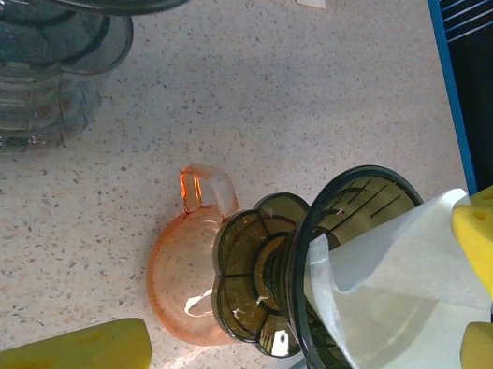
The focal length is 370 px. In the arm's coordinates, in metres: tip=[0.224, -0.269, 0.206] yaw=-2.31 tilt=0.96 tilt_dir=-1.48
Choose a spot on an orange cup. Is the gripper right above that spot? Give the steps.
Orange cup: at (182, 291)
Where the gripper would land: (95, 297)
Gap right in the image ~ 0.057 m
Gap up in the image ~ 0.002 m
Image right, in the arm's axes = (cos(yaw), sin(yaw)) = (cos(-2.31), sin(-2.31)) = (-0.674, -0.739)
Image up, in the arm's axes = (-sin(yaw), cos(yaw)) = (0.739, -0.674)
Move = gap right * image right + gap up * image up = 0.057 * (-0.674, -0.739) + 0.002 * (0.739, -0.674) = (-0.037, -0.043) m
Goal = tip + move = (0.224, -0.269) + (-0.037, -0.043) = (0.187, -0.312) m
Distance to move = sqrt((-0.037)**2 + (-0.043)**2) = 0.057 m
Lined up (within 0.02 m)? 0.057 >= 0.02, so no
